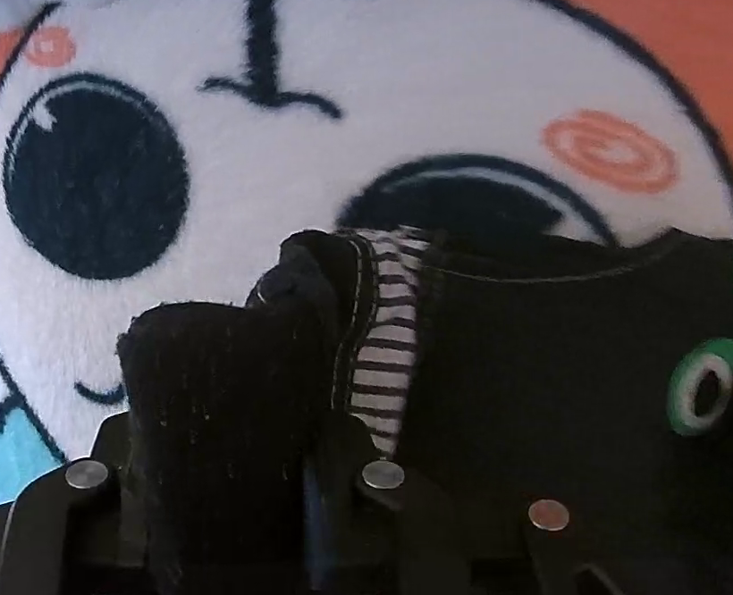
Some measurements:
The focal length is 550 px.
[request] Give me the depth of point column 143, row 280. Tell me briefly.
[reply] I'd estimate 20.1 cm.
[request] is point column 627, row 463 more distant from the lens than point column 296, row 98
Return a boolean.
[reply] False
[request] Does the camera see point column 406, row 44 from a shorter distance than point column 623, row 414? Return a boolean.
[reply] False
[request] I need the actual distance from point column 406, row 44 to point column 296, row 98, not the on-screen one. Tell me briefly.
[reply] They're about 4.6 cm apart.
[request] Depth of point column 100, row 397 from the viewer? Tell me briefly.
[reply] Roughly 20.4 cm from the viewpoint.
